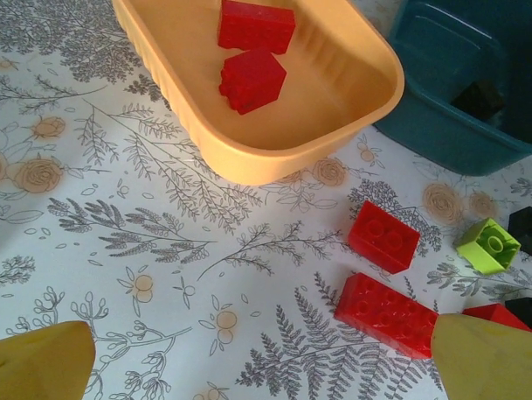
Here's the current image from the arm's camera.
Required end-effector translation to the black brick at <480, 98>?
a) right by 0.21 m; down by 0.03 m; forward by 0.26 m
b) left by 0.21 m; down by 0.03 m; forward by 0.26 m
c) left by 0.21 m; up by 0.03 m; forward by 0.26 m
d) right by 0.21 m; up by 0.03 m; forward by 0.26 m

d)

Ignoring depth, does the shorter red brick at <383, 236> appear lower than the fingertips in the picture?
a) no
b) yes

a)

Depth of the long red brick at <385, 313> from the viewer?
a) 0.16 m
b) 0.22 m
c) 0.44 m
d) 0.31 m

b)

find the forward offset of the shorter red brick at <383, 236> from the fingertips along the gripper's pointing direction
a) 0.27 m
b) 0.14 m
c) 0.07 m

b)

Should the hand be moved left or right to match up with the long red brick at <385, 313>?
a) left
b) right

b)

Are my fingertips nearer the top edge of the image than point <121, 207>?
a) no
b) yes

a)

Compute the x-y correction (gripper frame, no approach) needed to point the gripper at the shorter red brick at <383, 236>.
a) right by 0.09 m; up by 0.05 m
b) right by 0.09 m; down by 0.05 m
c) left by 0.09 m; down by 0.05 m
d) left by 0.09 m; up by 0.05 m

b)

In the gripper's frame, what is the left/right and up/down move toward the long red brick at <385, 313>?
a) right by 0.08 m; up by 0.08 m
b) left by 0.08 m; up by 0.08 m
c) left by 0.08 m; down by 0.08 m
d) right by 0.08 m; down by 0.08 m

d)

